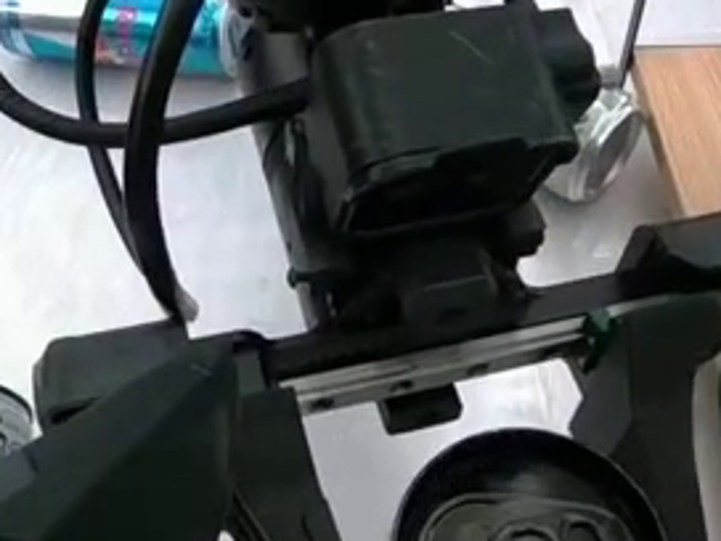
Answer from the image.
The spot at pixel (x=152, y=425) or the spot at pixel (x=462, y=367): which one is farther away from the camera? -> the spot at pixel (x=462, y=367)
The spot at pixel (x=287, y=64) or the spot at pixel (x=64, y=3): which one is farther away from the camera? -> the spot at pixel (x=64, y=3)
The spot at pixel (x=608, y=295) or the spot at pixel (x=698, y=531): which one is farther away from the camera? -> the spot at pixel (x=608, y=295)
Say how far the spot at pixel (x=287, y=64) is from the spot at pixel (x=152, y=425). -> 15.1 centimetres
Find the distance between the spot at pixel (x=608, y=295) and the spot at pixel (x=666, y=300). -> 1.5 centimetres
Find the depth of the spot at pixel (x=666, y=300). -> 20.0 centimetres
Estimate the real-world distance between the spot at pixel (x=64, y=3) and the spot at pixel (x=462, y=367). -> 35.3 centimetres
